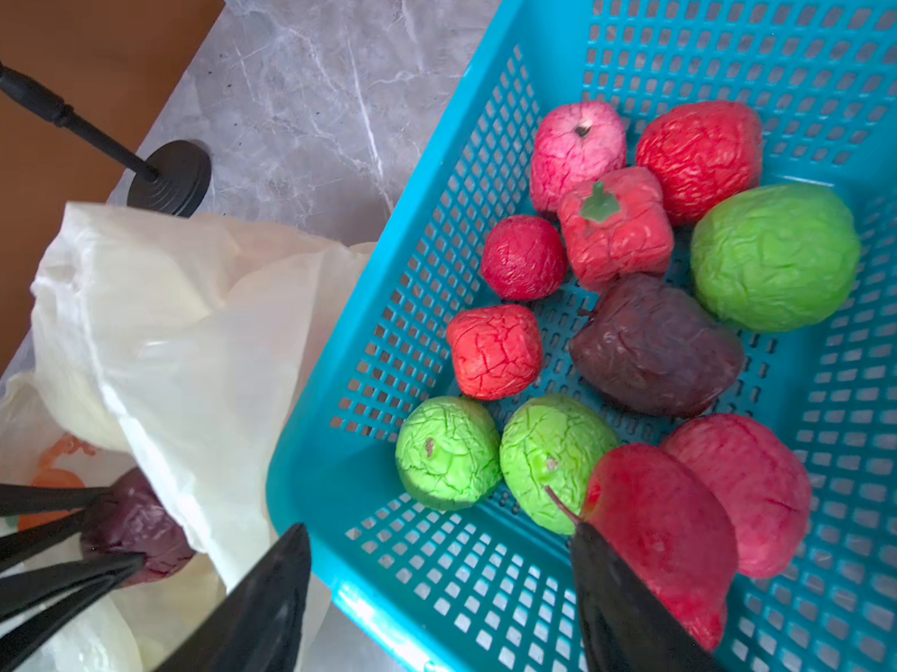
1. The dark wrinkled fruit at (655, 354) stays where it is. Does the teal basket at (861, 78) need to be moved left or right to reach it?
Left.
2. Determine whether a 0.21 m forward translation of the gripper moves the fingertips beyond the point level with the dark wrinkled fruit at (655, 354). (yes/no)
Yes.
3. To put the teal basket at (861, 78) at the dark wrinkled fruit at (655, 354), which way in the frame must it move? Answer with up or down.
Down.
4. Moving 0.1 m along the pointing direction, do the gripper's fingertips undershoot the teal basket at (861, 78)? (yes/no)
Yes.
